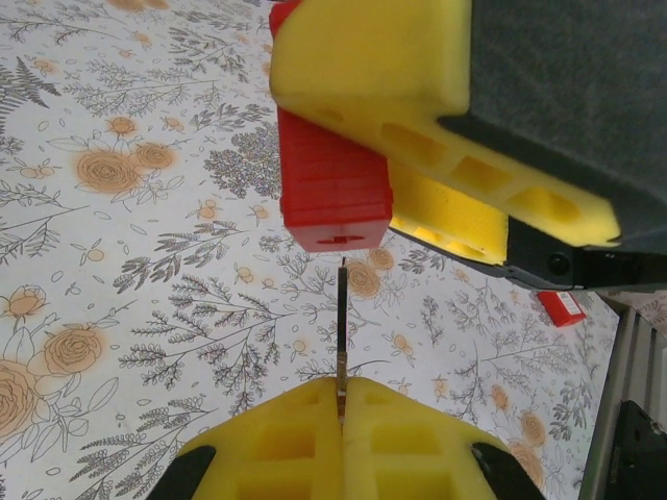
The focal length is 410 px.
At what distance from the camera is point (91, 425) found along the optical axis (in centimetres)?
20.7

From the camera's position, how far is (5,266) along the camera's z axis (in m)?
0.232

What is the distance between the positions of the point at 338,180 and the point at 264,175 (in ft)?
1.069

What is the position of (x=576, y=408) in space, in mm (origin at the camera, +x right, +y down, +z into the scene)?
(239, 157, 400)

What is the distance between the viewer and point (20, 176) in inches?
10.56

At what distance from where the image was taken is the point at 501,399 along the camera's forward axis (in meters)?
0.358

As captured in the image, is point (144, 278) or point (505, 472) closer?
point (505, 472)

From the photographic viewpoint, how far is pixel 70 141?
0.304 meters

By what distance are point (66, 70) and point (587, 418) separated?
0.581m

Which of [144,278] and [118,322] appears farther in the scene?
[144,278]

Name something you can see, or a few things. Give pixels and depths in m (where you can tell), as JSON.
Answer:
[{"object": "key", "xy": [341, 333]}, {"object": "padlock", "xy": [334, 192], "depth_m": 0.072}]

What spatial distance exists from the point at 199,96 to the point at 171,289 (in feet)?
0.757

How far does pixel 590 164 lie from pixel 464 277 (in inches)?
16.10

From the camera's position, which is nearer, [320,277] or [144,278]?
[144,278]

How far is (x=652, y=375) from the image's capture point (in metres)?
0.508

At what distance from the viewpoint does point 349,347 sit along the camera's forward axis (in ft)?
1.030

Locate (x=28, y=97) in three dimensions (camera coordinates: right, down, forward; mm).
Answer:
(-238, -118, 309)

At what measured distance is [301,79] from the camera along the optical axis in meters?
0.066
